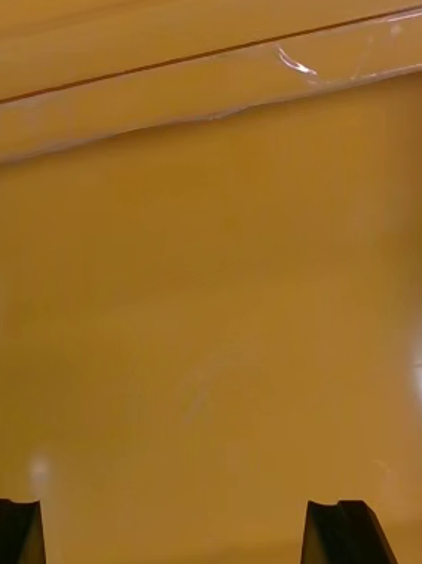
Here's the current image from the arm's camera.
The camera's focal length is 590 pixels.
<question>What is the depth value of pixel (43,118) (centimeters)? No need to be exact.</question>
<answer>~16 cm.</answer>
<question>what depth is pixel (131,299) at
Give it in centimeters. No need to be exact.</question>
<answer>~25 cm.</answer>
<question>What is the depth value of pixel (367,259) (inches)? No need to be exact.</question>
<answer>~10 in.</answer>
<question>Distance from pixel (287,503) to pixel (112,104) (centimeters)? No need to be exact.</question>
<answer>~22 cm.</answer>
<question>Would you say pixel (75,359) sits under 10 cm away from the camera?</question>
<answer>No.</answer>
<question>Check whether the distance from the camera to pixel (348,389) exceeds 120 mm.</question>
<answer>Yes.</answer>
